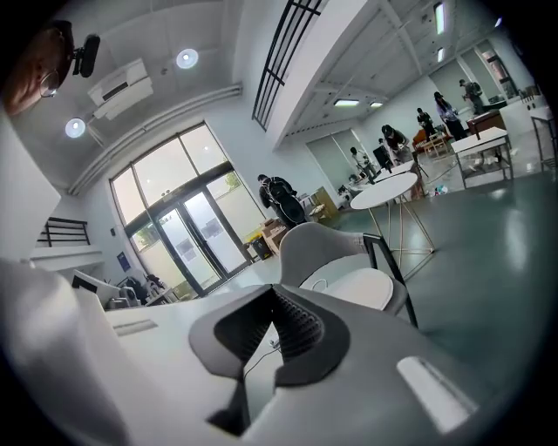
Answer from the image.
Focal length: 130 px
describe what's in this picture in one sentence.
a tilted fisheye view from a gripper above a pale surface, looking out over a bright room with a grey chair, a round white table, glass doors and several people in the background.
depth of point x=394, y=209
(Unit: feet) Round it. Digits only.
5
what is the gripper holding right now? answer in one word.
nothing
